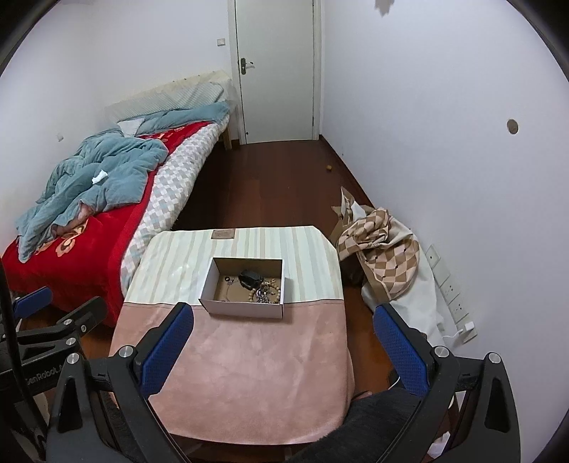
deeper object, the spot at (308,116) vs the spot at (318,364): The spot at (308,116).
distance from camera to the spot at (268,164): 200 cm.
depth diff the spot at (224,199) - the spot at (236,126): -63 cm.
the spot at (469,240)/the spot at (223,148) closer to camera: The spot at (469,240).
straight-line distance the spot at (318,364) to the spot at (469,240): 67 cm.
